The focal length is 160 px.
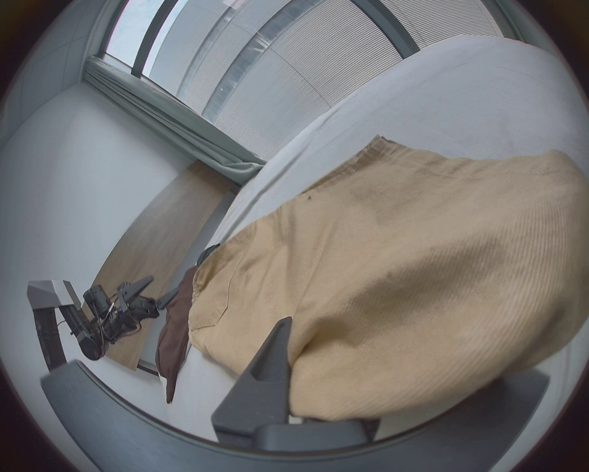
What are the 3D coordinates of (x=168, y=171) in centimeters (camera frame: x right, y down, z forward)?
(-93.9, -49.1, 95.7)

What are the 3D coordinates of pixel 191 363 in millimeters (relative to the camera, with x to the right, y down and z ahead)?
(-226, 281, 255)

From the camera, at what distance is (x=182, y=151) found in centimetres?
104.5

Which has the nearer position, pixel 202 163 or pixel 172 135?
pixel 172 135

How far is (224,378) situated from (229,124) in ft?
4.50

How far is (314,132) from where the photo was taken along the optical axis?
56.8cm

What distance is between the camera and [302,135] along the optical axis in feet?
2.45

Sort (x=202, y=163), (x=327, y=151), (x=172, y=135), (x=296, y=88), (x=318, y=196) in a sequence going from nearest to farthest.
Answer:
(x=318, y=196)
(x=327, y=151)
(x=296, y=88)
(x=172, y=135)
(x=202, y=163)

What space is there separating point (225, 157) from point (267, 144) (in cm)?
33.2

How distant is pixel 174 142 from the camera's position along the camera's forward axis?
978 mm

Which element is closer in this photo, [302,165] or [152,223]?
[302,165]

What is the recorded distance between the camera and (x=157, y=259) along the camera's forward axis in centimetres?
73.2

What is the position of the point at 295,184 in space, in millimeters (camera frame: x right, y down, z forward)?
(5, -120, 356)

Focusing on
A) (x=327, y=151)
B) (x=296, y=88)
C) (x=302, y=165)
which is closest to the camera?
(x=327, y=151)

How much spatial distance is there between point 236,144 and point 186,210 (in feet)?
1.93

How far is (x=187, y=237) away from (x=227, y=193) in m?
0.50

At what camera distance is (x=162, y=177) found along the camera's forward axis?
35.92 inches

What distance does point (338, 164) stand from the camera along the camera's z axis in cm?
25.3

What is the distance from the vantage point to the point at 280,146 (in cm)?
108.8

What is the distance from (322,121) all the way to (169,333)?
97.5 centimetres

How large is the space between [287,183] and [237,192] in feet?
3.41

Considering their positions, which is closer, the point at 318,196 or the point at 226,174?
the point at 318,196

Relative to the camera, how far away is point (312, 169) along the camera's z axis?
328mm
